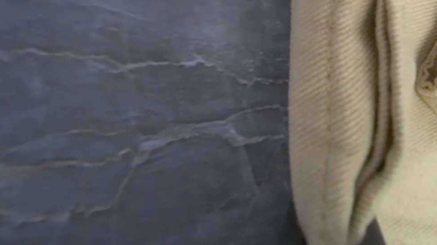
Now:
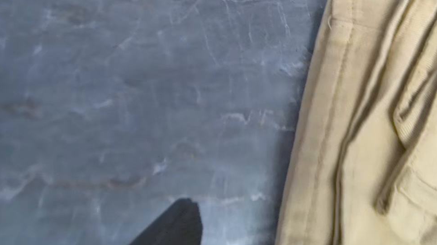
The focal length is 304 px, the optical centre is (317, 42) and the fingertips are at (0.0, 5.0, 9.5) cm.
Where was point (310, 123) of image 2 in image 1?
out of view
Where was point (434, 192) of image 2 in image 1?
out of view
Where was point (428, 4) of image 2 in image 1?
out of view
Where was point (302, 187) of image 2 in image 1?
[308, 49]
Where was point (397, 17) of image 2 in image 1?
out of view
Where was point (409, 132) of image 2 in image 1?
out of view
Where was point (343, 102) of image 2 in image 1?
out of view
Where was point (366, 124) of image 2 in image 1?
out of view
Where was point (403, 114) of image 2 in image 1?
out of view
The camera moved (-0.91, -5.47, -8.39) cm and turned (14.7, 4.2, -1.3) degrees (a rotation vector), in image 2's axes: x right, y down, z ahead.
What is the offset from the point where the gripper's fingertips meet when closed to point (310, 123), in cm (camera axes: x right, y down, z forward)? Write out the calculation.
Match in image 1: out of view, so can't triangulate
Depth by eye ≈ 18.8 cm
Right of the camera ≈ -0.4 cm
Down from the camera ≈ 4.7 cm
From the fingertips = (right, down, depth) - fingertips = (-0.4, 4.7, 18.8) - (0.0, 5.0, 9.5) = (-0.4, -0.3, 9.3) cm
Between the fingers? no
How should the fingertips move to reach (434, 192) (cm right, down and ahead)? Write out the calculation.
Match in image 1: out of view, so can't triangulate
Depth by eye ≈ 20.1 cm
Right of the camera ≈ 7.8 cm
Down from the camera ≈ 9.3 cm
From the fingertips = (right, down, depth) - fingertips = (7.8, 9.3, 20.1) - (0.0, 5.0, 9.5) = (7.8, 4.3, 10.6) cm
Between the fingers? no
